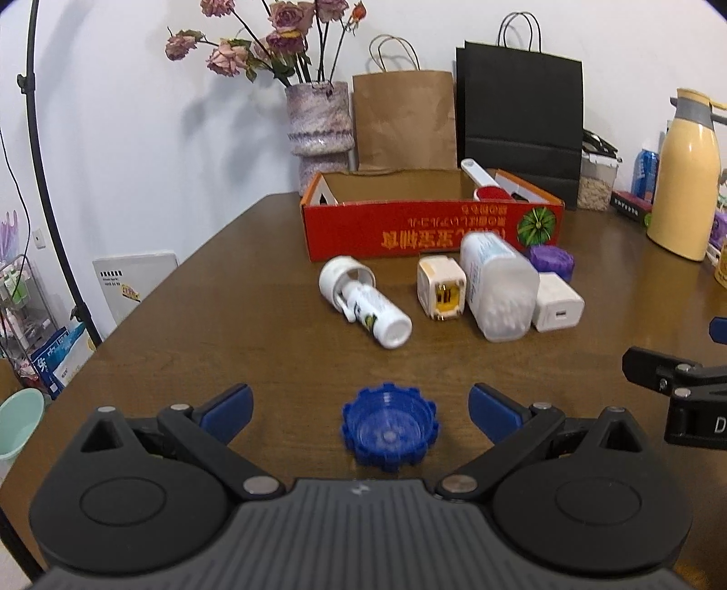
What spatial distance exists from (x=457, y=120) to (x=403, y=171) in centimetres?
19.2

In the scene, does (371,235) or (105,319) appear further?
(105,319)

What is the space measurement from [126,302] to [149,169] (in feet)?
1.692

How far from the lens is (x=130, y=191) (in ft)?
2.620

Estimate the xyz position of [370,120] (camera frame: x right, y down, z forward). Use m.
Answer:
(0.017, -0.373, 0.624)

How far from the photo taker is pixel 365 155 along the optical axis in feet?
2.177

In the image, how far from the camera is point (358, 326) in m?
0.288

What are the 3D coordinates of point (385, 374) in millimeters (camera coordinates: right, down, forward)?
(17, 51, 236)

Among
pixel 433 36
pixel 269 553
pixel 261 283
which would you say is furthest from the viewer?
pixel 433 36

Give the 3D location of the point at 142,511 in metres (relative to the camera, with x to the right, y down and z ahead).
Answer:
(-0.039, 0.038, 0.043)

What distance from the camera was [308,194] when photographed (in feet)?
1.321

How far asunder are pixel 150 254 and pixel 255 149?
48.9 cm

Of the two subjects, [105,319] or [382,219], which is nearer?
[382,219]

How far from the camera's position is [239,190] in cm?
78.4

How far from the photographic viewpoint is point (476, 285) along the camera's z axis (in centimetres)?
25.5

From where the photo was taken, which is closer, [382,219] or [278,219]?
[382,219]

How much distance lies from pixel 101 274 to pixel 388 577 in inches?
52.35

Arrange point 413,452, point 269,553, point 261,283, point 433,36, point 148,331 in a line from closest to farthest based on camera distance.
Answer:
point 269,553, point 413,452, point 148,331, point 261,283, point 433,36

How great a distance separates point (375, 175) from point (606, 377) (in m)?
0.479

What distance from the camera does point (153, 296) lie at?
14.03 inches

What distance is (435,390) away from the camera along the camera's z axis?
221 millimetres

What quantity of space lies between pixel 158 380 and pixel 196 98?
749 mm

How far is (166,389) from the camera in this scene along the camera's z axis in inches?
8.94
